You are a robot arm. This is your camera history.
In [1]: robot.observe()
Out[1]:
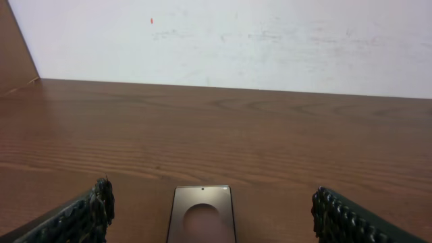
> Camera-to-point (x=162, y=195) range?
29.8 cm
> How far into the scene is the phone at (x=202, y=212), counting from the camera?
27.6 cm
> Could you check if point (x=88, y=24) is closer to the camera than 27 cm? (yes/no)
no
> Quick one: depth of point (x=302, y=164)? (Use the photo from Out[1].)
36.0 cm
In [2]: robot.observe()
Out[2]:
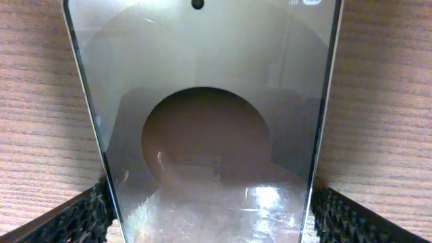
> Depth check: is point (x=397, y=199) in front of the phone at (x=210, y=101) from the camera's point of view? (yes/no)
no
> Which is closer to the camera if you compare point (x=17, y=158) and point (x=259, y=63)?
point (x=259, y=63)
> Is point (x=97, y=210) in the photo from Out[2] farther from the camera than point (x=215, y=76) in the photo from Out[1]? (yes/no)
no
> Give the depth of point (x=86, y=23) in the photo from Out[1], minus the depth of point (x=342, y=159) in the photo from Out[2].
45.8 cm
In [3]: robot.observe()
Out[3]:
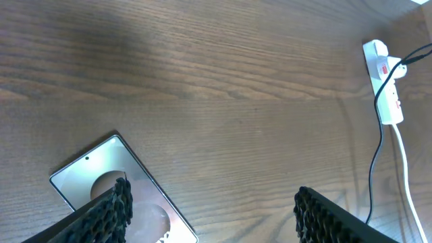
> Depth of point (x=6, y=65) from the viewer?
22.2 cm
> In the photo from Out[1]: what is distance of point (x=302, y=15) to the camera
51.9 cm
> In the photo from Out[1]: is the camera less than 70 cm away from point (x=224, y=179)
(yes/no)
yes
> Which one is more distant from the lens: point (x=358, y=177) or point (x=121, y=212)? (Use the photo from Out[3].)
point (x=358, y=177)
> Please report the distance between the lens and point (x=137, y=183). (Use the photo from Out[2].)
8.6 cm
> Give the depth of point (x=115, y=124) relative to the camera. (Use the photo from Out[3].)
25.8 cm
